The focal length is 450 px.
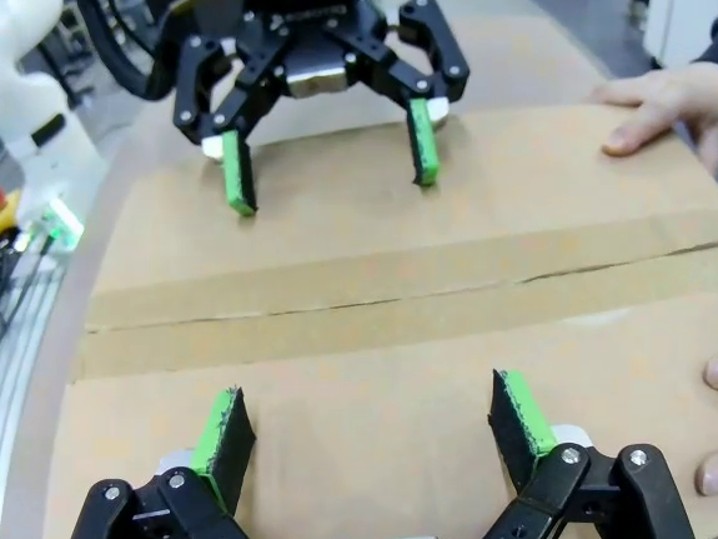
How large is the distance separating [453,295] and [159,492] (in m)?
0.13

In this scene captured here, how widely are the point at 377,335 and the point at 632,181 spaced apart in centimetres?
15.6

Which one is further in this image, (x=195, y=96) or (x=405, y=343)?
(x=195, y=96)

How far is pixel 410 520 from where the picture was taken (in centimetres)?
12.4

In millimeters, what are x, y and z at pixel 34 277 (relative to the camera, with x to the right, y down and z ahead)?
(-479, 7, 554)

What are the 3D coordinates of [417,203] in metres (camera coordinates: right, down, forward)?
(0.028, -0.031, 0.214)

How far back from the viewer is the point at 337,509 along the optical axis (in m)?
0.13

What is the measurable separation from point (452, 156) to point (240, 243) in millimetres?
117

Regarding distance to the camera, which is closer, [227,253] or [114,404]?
[114,404]

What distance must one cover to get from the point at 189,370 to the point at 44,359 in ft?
0.81

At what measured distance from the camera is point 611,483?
81mm

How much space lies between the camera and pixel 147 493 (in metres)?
0.09

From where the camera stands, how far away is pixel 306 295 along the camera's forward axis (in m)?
0.19

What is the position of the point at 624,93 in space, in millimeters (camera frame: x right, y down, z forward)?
(170, -114, 243)

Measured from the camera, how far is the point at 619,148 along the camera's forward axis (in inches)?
8.43

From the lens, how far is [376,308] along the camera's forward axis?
0.589 ft

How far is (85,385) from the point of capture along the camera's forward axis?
166mm

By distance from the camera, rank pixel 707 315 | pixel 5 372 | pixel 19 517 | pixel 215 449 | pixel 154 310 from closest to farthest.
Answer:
pixel 215 449
pixel 707 315
pixel 154 310
pixel 19 517
pixel 5 372

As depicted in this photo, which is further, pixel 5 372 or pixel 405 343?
pixel 5 372

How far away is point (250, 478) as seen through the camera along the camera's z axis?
0.14 metres

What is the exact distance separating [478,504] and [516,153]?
0.18 meters

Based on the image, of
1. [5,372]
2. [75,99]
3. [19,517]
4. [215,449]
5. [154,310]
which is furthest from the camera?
[75,99]

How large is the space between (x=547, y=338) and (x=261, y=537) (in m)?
0.12
